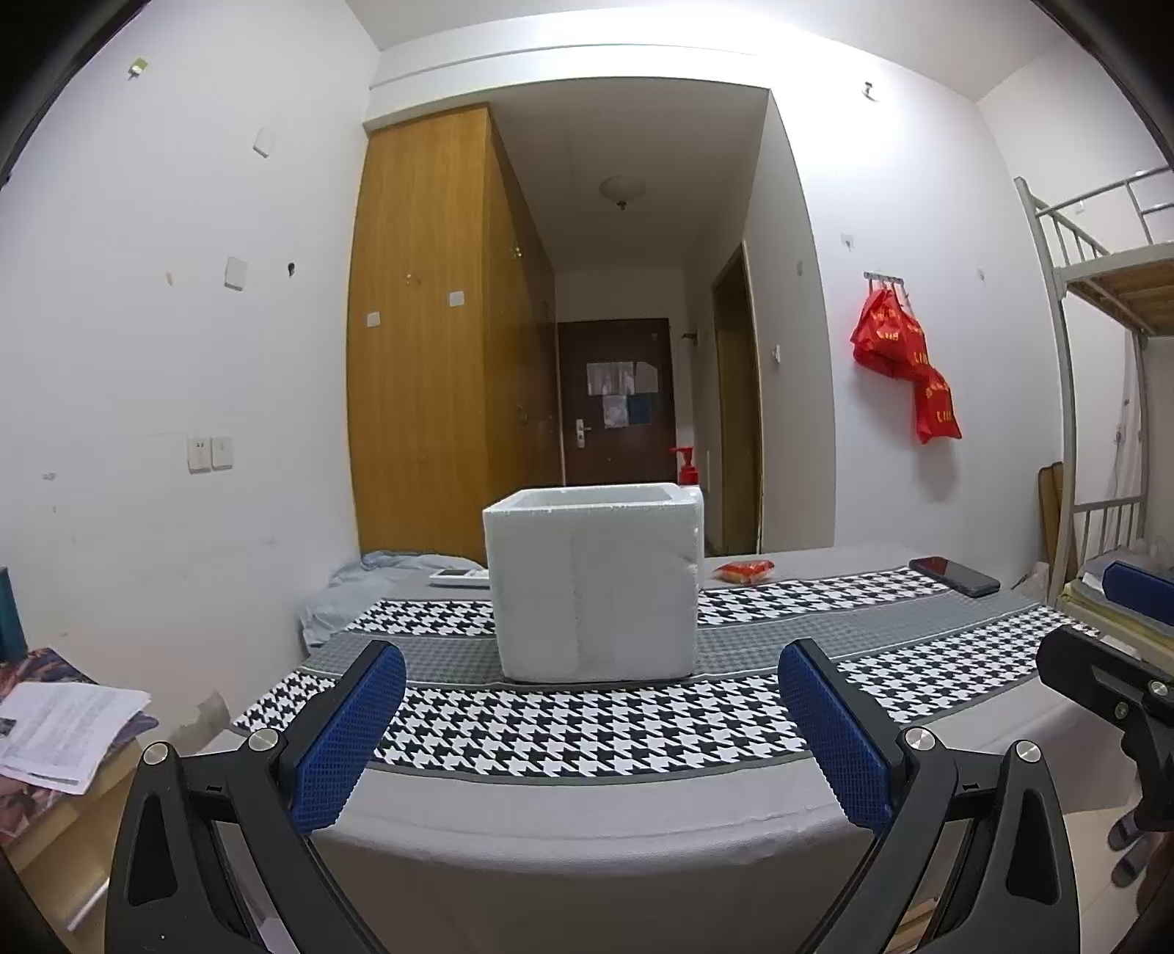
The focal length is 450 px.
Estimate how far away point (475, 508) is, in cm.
163.8
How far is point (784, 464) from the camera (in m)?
1.979
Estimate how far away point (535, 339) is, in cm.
274.4
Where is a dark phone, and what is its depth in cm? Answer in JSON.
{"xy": [954, 574], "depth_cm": 49.8}
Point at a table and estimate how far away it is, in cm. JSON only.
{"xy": [588, 800], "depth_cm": 23.9}
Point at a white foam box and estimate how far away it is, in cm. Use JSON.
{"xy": [596, 584], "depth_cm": 37.0}
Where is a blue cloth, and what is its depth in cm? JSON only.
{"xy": [353, 595], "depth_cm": 132.0}
